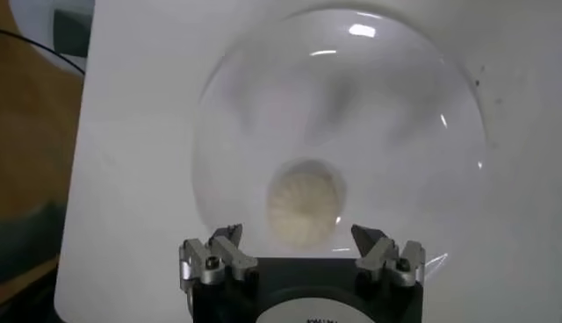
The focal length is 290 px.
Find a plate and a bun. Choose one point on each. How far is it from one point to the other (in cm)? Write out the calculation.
Plate: pixel (386, 132), depth ≈ 32.1 cm
Bun: pixel (303, 206), depth ≈ 32.2 cm
Gap in the image plane ≈ 12.5 cm
Depth gap = 32.2 − 32.1 = 0.1 cm
Distance = √(gap in the image plane² + depth gap²) = √(12.5² + 0.1²) = 12.5 cm
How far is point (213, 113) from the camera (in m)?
0.313
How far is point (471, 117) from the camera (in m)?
0.302
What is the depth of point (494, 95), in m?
0.318
